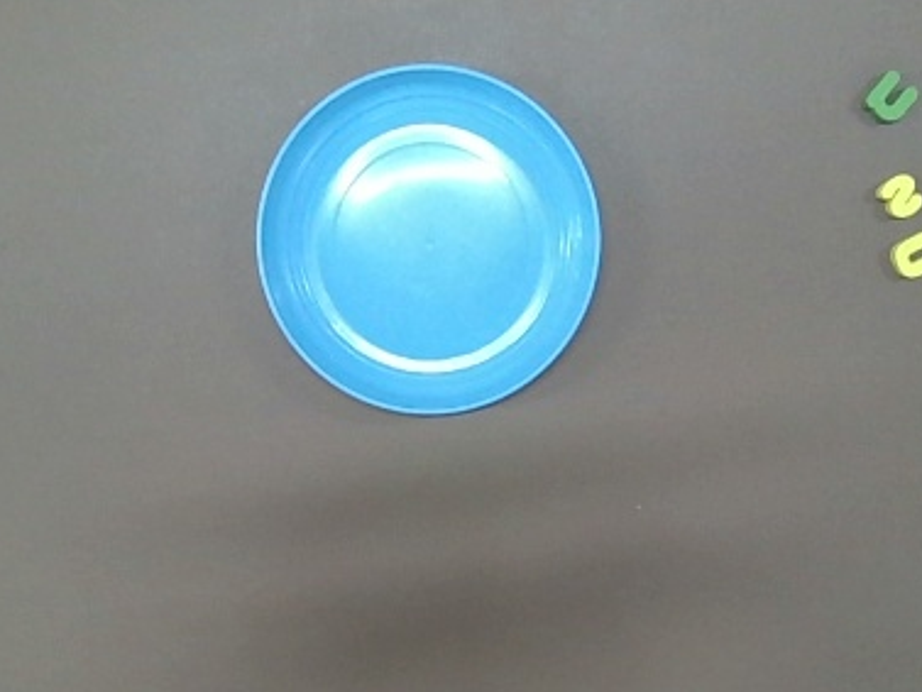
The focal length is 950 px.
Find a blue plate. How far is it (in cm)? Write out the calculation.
Pixel: (431, 240)
Edge pixels: (427, 67), (427, 412)
Size in pixels = 412 − 67 = 345 px
Actual size ≈ 19.6 cm
Depth = focal length × actual size ÷ size in pixels = 950 × 19.6 ÷ 345 = 54.0 cm
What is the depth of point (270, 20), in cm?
54.2
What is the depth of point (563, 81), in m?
0.547
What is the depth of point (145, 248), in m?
0.568
